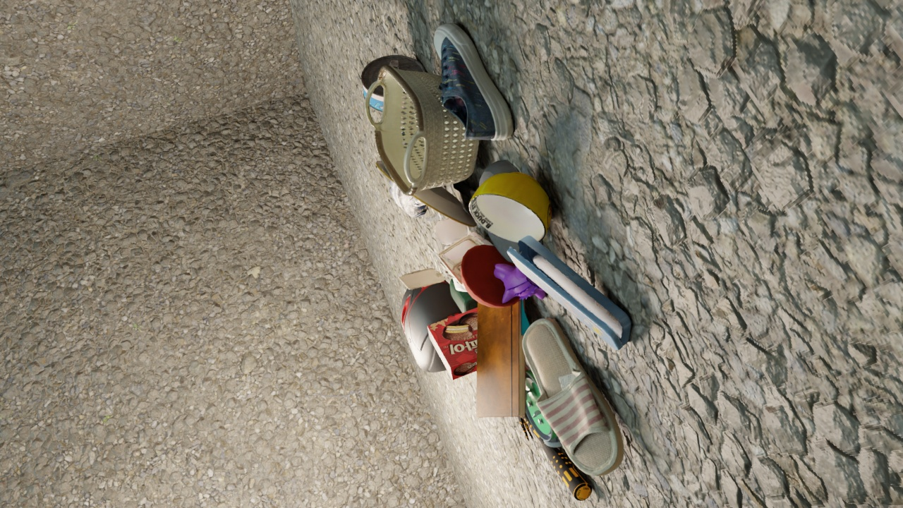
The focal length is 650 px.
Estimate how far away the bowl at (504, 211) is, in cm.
92.6
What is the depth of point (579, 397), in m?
0.965
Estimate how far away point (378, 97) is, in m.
1.280
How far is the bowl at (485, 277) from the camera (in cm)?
110.6
